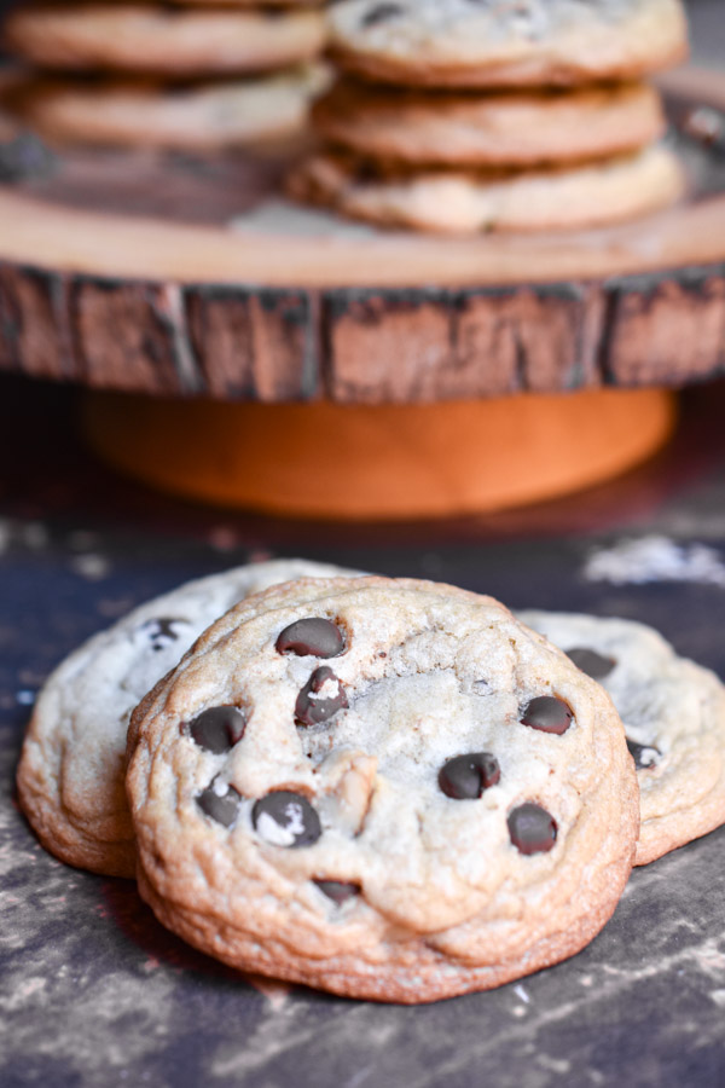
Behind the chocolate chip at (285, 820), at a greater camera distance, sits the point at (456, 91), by 5.0 inches.
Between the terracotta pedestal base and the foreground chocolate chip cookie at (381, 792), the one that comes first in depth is the foreground chocolate chip cookie.
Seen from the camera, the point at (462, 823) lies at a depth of 11.0 inches.
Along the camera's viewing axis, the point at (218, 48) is 18.1 inches out.
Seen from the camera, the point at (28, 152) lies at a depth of 17.6 inches.
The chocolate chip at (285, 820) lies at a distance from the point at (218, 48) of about 9.7 inches.
